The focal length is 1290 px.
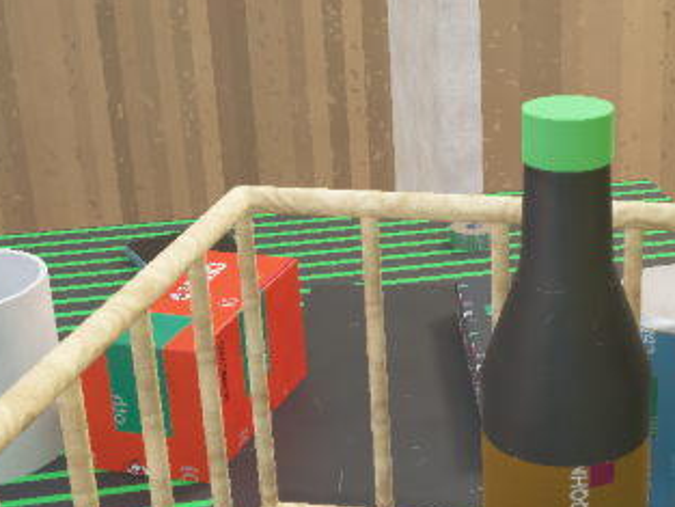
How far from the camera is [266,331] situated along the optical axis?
27.66 inches

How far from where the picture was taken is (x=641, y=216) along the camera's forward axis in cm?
50.3

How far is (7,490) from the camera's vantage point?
0.667m

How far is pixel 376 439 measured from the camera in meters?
0.577

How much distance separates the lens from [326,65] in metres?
2.943
